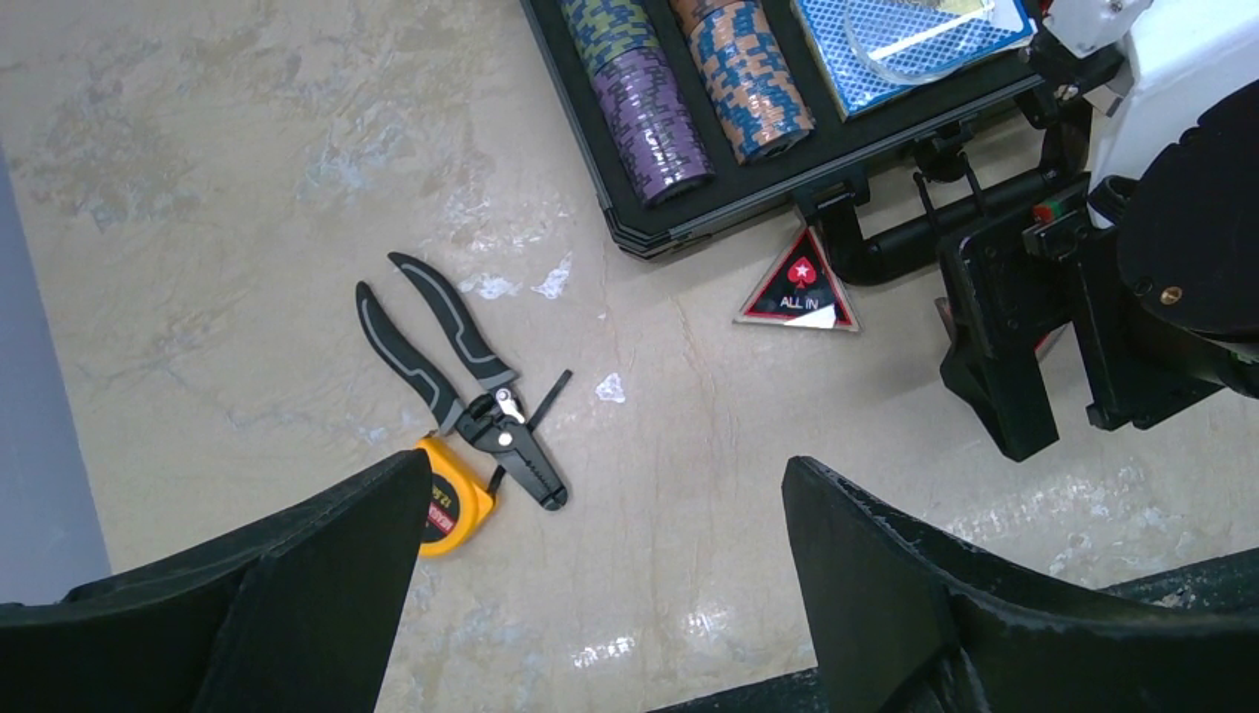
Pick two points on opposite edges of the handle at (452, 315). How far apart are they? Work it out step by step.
True size ≈ 9.4 cm
Opposite edges: (408, 255), (502, 385)
Size in pixels = √((502 - 408)² + (385 - 255)²) = 160 px
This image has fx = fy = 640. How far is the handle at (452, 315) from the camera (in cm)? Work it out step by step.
Depth = focal length · true size / size in pixels = 640 · 9.4 / 160 = 37.6 cm
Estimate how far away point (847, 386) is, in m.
0.35
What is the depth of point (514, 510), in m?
0.37
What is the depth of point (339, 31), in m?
0.39
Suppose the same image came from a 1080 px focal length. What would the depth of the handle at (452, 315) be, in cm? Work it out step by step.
Depth = focal length · true size / size in pixels = 1080 · 9.4 / 160 = 63.5 cm
